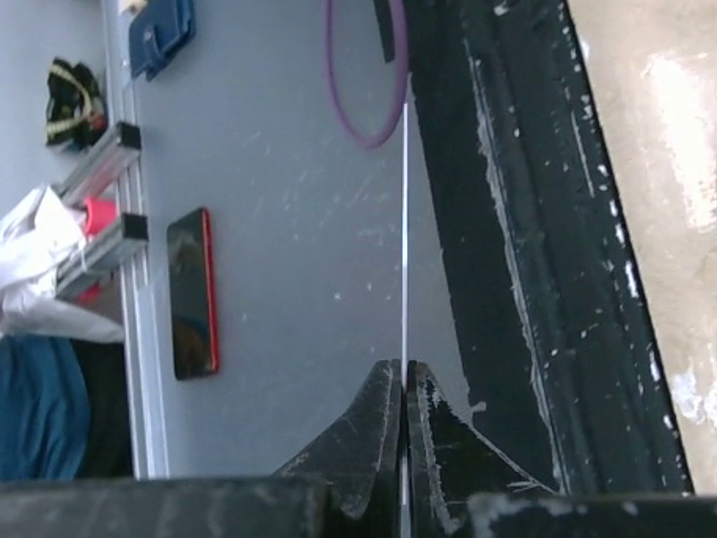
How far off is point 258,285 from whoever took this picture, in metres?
0.524 m.
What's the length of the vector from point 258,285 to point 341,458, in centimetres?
44.7 cm.
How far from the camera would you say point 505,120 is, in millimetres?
351 mm.
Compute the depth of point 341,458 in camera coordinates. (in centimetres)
8.4 cm.
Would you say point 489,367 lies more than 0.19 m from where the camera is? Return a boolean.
True
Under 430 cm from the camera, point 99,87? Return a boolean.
True
